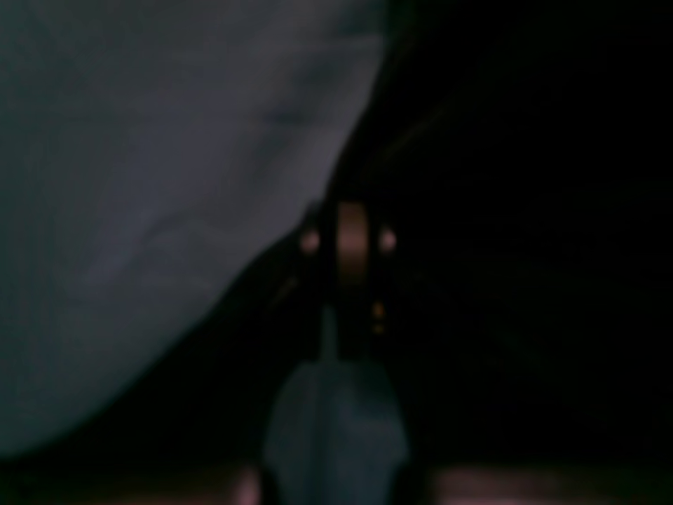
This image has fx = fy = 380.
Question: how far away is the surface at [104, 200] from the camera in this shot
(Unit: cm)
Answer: 14.4 centimeters

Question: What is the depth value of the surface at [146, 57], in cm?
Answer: 13.7 centimeters

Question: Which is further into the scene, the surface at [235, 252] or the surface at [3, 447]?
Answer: The surface at [3, 447]

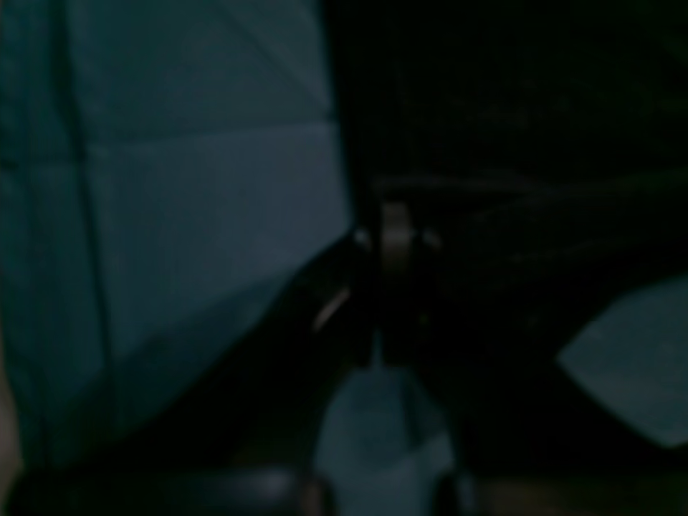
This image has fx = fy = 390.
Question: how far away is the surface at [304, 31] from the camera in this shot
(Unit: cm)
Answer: 18.1 centimeters

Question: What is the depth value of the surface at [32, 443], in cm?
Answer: 16.0 centimeters

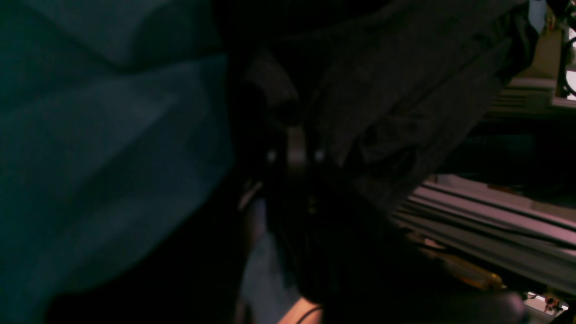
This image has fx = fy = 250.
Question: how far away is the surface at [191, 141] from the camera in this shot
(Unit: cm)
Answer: 10.5 centimeters

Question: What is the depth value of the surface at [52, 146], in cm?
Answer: 7.6 centimeters

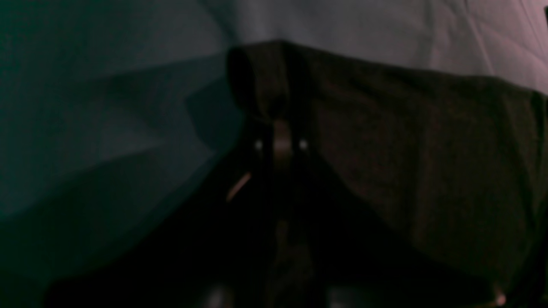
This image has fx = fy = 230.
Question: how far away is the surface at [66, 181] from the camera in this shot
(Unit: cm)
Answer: 9.2 centimeters

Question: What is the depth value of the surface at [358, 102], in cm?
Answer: 14.7 centimeters

